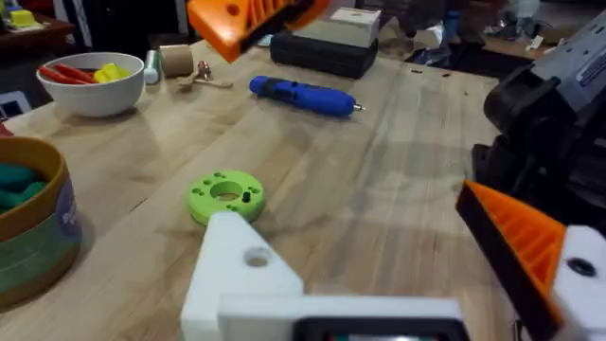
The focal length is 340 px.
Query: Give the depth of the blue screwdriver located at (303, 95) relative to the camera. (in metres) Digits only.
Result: 0.619
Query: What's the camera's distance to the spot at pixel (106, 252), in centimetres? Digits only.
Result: 34.9
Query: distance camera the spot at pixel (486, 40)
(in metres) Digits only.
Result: 1.427
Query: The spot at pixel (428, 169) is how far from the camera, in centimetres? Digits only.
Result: 51.2
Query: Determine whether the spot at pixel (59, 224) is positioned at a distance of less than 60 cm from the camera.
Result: yes
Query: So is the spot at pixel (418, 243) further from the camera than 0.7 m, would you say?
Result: no
